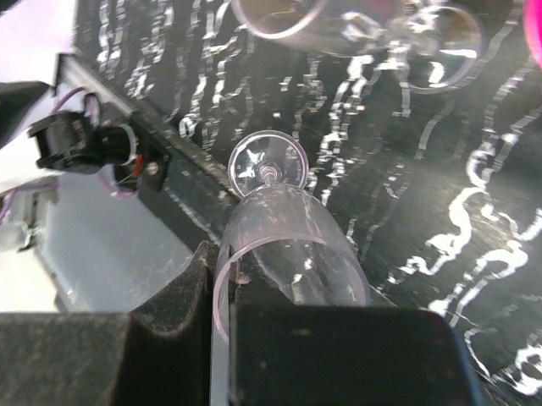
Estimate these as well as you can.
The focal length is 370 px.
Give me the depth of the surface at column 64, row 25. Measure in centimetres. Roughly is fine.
68 centimetres
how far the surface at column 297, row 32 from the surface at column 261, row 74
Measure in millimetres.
280 millimetres
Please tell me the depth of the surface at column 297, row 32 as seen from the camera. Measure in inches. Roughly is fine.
6 inches
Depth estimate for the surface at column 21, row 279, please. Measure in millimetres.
2108 millimetres
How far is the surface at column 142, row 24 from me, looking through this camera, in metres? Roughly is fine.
0.54 metres
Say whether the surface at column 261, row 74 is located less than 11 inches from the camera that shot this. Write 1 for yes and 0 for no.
0
